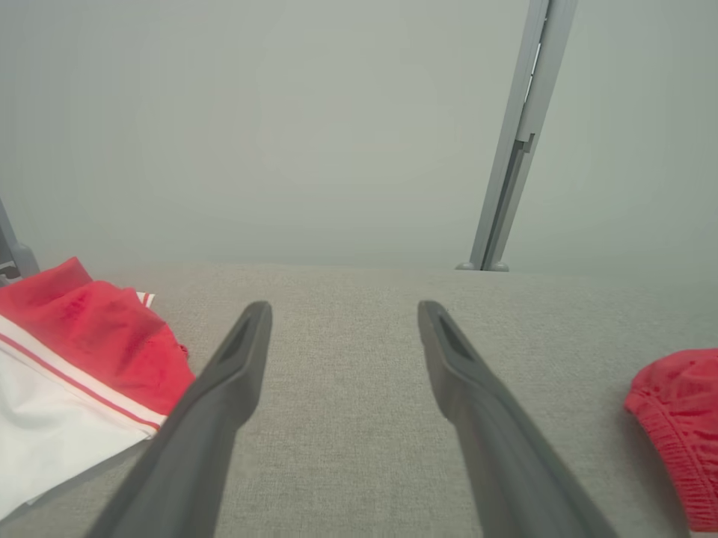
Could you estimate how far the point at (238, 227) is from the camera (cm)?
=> ~73.4 cm
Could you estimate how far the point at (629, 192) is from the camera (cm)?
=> ~72.7 cm
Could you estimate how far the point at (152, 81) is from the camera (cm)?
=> ~60.6 cm
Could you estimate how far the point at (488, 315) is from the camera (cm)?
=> ~37.7 cm
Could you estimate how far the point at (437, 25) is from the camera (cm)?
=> ~58.9 cm
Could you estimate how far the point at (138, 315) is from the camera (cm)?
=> ~26.0 cm
